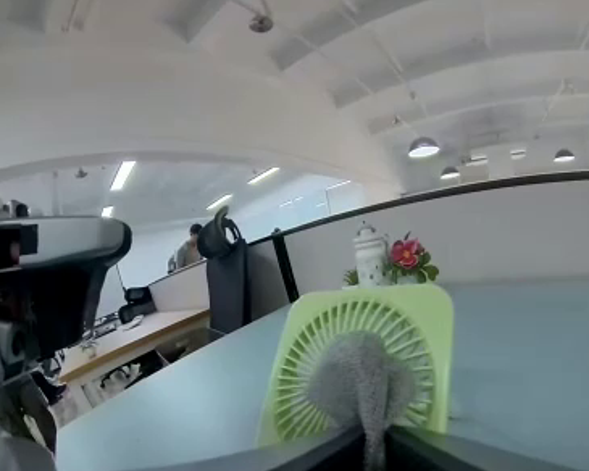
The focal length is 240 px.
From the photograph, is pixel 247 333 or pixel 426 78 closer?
pixel 247 333

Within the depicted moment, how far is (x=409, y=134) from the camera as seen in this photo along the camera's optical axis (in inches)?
208.92

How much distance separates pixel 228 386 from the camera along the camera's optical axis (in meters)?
0.340

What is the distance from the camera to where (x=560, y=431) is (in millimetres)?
63

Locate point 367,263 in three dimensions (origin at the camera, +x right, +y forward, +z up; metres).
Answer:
(0.157, 0.522, -0.059)

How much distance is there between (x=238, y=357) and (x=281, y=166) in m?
3.354

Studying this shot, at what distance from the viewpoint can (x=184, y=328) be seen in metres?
1.179

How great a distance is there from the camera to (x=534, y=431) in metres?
0.077

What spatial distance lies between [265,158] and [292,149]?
21.92 inches

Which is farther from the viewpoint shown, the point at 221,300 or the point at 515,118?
the point at 515,118

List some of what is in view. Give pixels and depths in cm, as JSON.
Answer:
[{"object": "grey cloth", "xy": [344, 376], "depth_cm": 9.7}]

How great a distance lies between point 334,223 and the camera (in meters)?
0.793

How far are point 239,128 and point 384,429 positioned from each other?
3.328 m

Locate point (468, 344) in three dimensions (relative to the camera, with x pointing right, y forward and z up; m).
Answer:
(0.220, 0.234, -0.135)

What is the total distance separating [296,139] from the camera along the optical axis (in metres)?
3.688

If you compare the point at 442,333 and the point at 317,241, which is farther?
the point at 317,241

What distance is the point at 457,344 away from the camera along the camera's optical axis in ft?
0.803

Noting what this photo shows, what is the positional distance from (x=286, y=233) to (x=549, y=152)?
6052 millimetres
